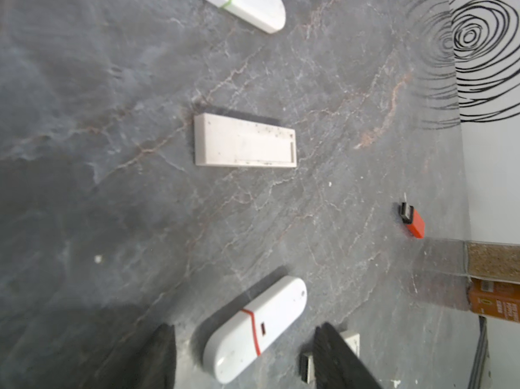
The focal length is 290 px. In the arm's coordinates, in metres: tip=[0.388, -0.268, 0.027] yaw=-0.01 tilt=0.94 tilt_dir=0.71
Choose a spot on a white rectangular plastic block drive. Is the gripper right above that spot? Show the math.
White rectangular plastic block drive: at (244, 140)
Spot straight below the gripper: (205, 318)
Gap right in the image ~ 0.012 m
Gap up in the image ~ 0.064 m
Image right, in the arm's axes = (cos(yaw), sin(yaw)) = (cos(-0.01), sin(-0.01)) = (1.000, -0.010)
Image up, in the arm's axes = (-sin(yaw), cos(yaw)) = (0.010, 1.000)
Move = gap right * image right + gap up * image up = 0.012 * (1.000, -0.010) + 0.064 * (0.010, 1.000) = (0.013, 0.064) m
Goal = tip + move = (0.388, -0.268) + (0.013, 0.064) = (0.401, -0.204) m
Distance to move = sqrt(0.013**2 + 0.064**2) = 0.065 m
Lined up (within 0.02 m)? 0.065 >= 0.02, so no
